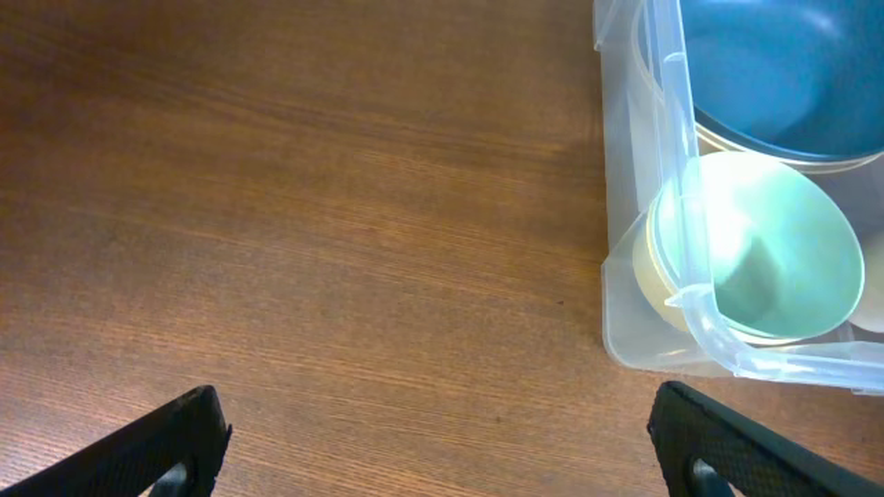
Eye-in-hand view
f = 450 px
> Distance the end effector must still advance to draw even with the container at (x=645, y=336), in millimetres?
163 millimetres or so.
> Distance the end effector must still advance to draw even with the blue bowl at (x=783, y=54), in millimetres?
337 millimetres or so.
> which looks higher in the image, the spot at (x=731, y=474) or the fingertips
The fingertips are higher in the image.
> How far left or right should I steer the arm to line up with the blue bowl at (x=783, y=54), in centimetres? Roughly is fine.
Probably 29 centimetres to the right.
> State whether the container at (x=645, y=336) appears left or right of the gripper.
Right!
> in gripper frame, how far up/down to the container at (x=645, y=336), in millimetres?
It's 104 millimetres down.
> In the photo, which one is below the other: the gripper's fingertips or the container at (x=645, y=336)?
In the photo, the gripper's fingertips are below the container at (x=645, y=336).
